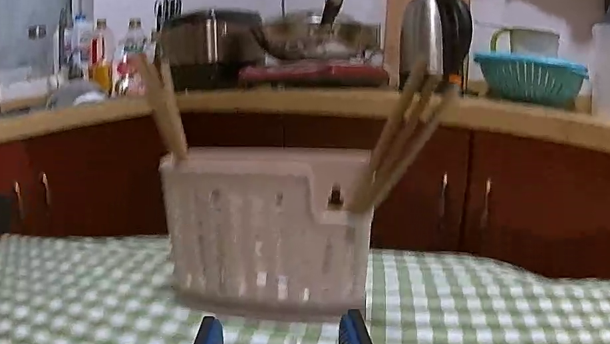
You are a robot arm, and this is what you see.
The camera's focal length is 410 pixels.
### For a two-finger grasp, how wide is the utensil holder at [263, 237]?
17.8 centimetres.

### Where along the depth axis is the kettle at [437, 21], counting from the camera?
73.7 centimetres.

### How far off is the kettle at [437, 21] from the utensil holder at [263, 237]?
68.3 centimetres.

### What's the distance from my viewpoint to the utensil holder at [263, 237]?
34.5 centimetres.

